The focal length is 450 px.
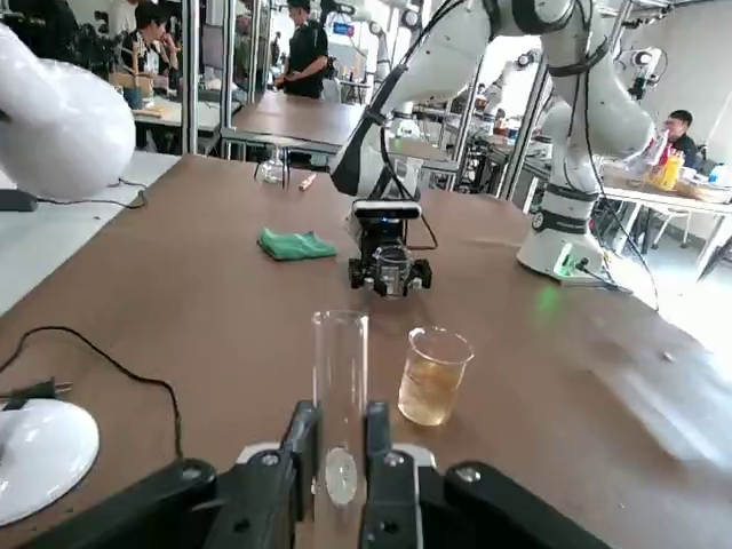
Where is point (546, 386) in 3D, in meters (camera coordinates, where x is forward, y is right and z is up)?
(0.652, 0.263, -0.155)

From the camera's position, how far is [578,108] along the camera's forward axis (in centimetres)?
87.3

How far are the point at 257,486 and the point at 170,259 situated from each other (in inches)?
31.25

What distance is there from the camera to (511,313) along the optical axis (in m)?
0.842

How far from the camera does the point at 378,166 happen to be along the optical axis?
0.833m

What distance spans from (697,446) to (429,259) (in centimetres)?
59.8

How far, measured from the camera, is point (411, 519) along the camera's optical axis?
0.080 metres

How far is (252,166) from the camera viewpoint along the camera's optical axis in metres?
1.522

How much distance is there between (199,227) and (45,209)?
1.047 feet

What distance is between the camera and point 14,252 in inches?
29.44

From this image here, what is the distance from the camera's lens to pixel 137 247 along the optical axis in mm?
831

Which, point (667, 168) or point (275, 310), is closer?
point (275, 310)

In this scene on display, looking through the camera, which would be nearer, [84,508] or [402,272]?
[84,508]

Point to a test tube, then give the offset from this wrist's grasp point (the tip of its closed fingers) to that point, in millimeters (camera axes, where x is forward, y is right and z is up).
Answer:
[340,390], offset (-9, -1, 14)

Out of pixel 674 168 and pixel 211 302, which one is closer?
pixel 211 302

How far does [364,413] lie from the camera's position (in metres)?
0.149

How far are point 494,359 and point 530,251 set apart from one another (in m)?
0.473

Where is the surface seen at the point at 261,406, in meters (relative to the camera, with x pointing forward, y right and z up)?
(0.516, -0.124, -0.147)
